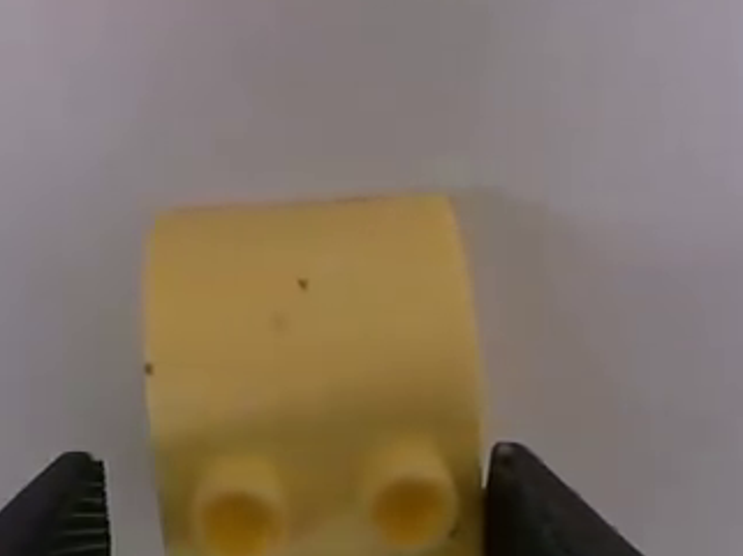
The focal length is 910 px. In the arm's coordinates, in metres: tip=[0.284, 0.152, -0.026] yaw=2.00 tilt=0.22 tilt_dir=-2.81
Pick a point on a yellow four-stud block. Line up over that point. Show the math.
Yellow four-stud block: at (313, 376)
Spot straight below the gripper: (294, 499)
Error right in the picture ≈ 0.002 m
Error up in the picture ≈ 0.018 m
Picture right, in the arm's axes = (cos(yaw), sin(yaw)) = (cos(2.00), sin(2.00)) = (-0.416, 0.909)
Picture up, in the arm's axes = (-sin(yaw), cos(yaw)) = (-0.909, -0.416)
Move = error right · picture right + error up · picture up = 0.002 · (-0.416, 0.909) + 0.018 · (-0.909, -0.416) = (-0.017, -0.006) m
New position = tip + move = (0.284, 0.152) + (-0.017, -0.006) = (0.267, 0.146) m
Distance to move = √((-0.017)² + (-0.006)²) = 0.018 m
Lined up before moving (within 0.02 m)? 0.018 < 0.02, so yes
